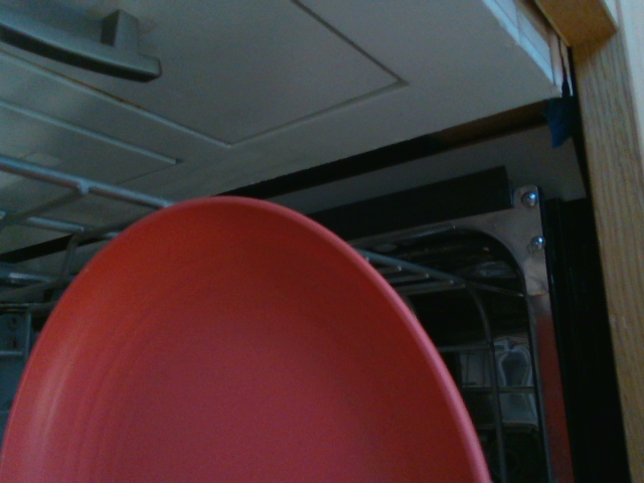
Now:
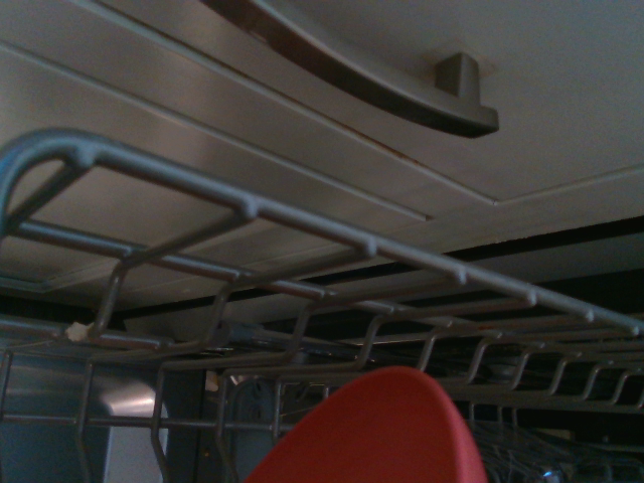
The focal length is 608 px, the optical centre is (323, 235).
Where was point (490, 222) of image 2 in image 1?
[234, 164]
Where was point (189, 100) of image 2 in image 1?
out of view
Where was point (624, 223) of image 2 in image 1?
[342, 163]
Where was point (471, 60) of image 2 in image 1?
[130, 17]
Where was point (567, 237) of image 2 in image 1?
[305, 177]
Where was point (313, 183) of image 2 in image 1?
[53, 128]
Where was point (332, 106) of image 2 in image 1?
[34, 53]
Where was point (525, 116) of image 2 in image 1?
[205, 66]
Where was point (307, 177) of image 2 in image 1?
[44, 122]
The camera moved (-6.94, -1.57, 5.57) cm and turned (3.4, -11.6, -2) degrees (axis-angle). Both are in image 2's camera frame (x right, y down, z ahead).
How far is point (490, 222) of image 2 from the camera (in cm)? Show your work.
Match in image 1: (234, 164)
Lens distortion: small
Corrected for the turn = (234, 164) rotated by (-3.4, 11.6, 2) degrees = (360, 200)
Parallax in x = 360 - 490 = -130 px
Pixels from centre = 360 - 323 = 37 px
Depth = (focal length * move right - pixels from centre * move ahead) / parallax = (608 * (-6.94) - 37 * 5.57) / (-130) = (-4219.52 - 206.09) / (-130) = -4425.61 / (-130) = 34.0 cm
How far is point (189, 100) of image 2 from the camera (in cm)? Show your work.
Match in image 1: out of view, so can't triangulate
Estimated depth: about 23.3 cm
